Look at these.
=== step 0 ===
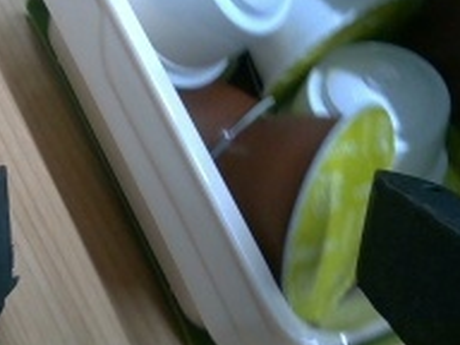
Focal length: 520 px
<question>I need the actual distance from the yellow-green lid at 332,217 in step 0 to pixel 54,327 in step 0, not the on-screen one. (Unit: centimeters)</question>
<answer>8.0</answer>
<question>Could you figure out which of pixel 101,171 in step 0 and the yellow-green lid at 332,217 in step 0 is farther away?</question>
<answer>pixel 101,171 in step 0</answer>
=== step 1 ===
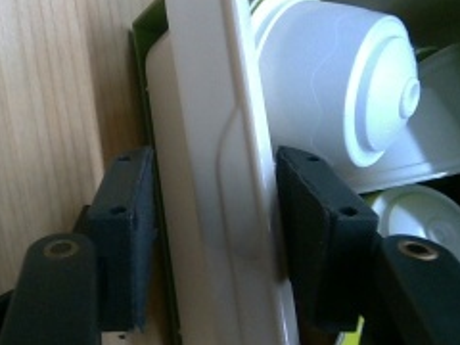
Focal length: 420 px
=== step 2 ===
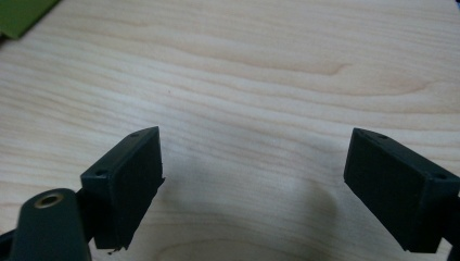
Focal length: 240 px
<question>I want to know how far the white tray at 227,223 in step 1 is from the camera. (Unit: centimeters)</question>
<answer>8.8</answer>
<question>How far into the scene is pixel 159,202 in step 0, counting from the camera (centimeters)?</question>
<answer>12.3</answer>
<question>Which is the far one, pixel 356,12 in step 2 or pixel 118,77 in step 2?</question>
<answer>pixel 356,12 in step 2</answer>
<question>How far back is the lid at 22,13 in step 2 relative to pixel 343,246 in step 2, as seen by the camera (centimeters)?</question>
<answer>4.7</answer>
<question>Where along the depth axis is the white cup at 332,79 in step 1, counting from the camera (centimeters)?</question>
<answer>10.5</answer>
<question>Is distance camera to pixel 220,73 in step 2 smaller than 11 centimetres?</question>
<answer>no</answer>
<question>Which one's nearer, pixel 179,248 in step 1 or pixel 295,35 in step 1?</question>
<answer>pixel 295,35 in step 1</answer>
